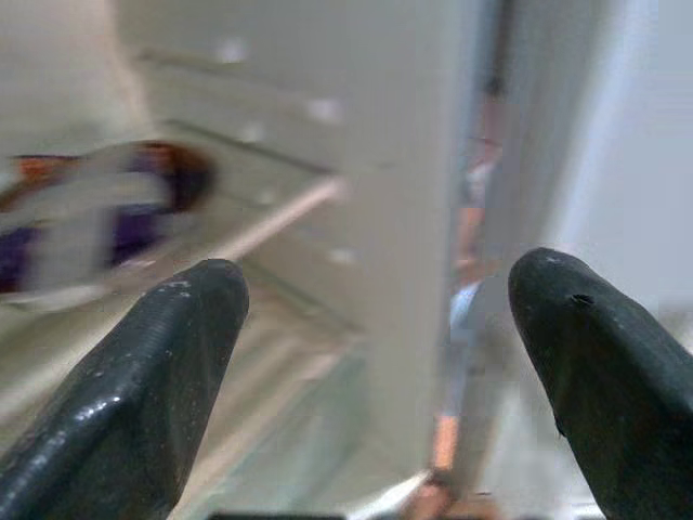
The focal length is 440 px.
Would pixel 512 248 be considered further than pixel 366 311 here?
No

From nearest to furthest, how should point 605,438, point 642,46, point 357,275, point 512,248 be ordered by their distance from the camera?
1. point 605,438
2. point 642,46
3. point 512,248
4. point 357,275

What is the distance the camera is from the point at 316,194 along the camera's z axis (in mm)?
320

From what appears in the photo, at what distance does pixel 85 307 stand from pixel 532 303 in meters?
0.222

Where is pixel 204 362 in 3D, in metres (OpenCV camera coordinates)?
(-0.025, 0.018, 0.077)

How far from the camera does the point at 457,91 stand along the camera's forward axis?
233 millimetres

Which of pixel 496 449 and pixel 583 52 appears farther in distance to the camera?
pixel 496 449

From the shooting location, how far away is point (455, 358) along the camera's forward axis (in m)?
0.392

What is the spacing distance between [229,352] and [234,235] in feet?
0.649

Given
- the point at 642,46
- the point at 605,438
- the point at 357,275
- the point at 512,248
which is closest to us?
the point at 605,438

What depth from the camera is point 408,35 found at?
229mm

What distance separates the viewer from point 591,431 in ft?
0.238

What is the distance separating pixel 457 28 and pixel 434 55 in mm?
18

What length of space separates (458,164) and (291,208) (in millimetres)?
115

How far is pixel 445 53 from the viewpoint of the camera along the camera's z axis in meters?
0.224

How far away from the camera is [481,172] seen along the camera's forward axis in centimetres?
25.8

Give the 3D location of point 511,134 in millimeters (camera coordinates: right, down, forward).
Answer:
(86, -64, 231)

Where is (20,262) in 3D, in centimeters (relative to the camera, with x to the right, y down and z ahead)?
(-17.4, 0.2, 23.5)

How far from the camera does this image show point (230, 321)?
0.291 feet

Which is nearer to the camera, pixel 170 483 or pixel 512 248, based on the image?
pixel 170 483

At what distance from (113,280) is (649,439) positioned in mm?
229

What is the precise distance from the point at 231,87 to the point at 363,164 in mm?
129

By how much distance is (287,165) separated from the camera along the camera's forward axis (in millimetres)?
360
